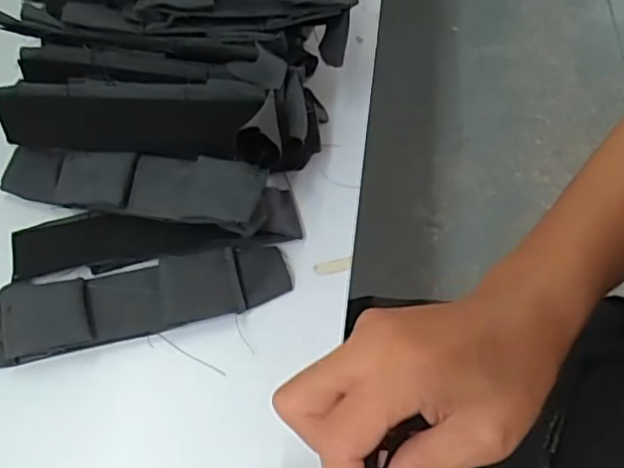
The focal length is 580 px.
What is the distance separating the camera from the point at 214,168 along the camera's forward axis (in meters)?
0.387

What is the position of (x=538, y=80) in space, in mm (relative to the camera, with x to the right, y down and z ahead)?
(628, -427, 1677)

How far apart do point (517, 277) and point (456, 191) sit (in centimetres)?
120.8

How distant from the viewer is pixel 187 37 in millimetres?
386

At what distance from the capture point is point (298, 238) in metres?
0.416

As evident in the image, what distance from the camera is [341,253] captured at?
0.423 metres

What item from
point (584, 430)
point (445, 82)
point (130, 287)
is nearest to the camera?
point (584, 430)

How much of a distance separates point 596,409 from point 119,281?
0.966 feet

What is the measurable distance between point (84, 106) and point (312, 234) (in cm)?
18.2

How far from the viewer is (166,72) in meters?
0.395

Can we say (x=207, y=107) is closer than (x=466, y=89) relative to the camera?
Yes

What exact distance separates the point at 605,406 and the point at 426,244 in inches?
42.98

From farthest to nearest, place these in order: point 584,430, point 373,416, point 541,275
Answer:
point 584,430
point 541,275
point 373,416

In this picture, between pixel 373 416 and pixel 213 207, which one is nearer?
pixel 373 416

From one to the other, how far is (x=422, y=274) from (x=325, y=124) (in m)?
0.954

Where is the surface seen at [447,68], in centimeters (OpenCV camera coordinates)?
(40.2, -49.1, 176.9)

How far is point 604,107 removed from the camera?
65.12 inches

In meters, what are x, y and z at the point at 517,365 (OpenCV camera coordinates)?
(0.077, 0.050, 0.227)

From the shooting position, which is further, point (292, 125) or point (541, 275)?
point (292, 125)

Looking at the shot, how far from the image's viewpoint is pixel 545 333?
24.1cm

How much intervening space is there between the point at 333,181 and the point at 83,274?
0.198 metres

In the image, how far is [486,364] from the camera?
0.220 m

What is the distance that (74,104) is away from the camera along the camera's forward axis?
0.390 m
